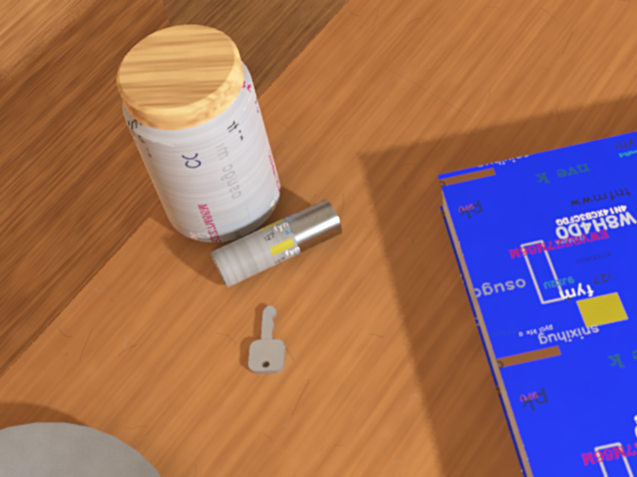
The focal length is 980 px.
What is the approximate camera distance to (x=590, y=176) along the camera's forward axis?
50.9 centimetres

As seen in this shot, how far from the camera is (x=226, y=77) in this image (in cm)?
47.2

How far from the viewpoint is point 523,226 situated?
1.629ft

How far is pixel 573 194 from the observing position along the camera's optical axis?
50.4cm

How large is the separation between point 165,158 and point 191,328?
0.309 ft

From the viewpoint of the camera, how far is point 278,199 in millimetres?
557

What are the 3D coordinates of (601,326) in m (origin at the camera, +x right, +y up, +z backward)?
(0.131, -0.041, -0.458)

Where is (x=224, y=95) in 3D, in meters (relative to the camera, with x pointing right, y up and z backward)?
(-0.045, 0.069, -0.471)

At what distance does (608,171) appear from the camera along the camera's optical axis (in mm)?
509

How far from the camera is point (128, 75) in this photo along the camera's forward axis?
0.483m

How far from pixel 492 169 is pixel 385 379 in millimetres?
125

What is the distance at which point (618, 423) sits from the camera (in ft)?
1.408

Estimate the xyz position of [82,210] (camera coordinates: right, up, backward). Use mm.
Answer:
(-252, 30, -1045)

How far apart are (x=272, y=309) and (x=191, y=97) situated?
0.400 ft

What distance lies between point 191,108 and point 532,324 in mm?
190

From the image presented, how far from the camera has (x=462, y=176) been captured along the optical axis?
521mm
